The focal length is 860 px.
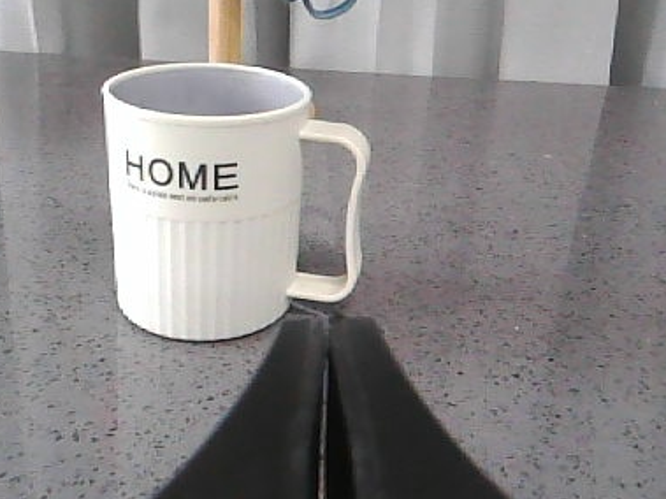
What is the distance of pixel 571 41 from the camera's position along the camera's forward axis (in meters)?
0.725

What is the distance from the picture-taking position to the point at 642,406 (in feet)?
1.090

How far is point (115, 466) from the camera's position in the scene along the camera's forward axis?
28.1 cm

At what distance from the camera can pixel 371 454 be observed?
0.082 m

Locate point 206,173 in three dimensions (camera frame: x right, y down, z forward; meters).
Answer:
(-0.047, -0.028, 0.318)

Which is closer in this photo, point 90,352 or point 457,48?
point 90,352

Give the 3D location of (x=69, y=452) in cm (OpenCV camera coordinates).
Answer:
(-8.5, 6.5, 28.7)

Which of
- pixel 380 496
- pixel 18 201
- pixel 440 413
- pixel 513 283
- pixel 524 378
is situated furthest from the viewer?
pixel 18 201

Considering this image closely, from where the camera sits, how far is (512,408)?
324mm

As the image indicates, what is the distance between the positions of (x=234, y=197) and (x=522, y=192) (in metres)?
0.245

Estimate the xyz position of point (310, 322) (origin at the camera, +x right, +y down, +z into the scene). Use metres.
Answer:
(-0.003, 0.009, 0.114)

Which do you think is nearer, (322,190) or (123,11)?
(322,190)

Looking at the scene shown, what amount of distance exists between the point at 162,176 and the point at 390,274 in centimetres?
13.7

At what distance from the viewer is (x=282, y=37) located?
0.743m

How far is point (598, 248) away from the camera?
17.95 inches

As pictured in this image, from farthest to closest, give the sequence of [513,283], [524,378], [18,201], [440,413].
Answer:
[18,201], [513,283], [524,378], [440,413]

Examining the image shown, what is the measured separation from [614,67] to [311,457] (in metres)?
0.732

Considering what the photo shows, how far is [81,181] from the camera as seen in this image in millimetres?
488

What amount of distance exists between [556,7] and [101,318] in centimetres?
50.5

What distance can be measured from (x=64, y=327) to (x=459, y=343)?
0.531 feet

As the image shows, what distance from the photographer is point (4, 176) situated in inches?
19.23

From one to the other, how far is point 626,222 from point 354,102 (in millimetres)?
242

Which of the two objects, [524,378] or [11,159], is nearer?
[524,378]
